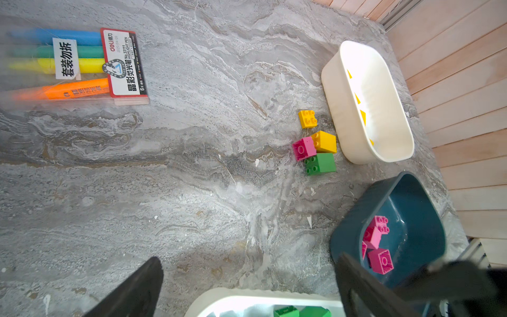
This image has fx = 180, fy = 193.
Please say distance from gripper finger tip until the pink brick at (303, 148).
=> 24.4 cm.
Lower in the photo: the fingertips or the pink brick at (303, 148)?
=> The fingertips.
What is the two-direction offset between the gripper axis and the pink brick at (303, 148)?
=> Right: 9.9 cm, down: 2.7 cm.
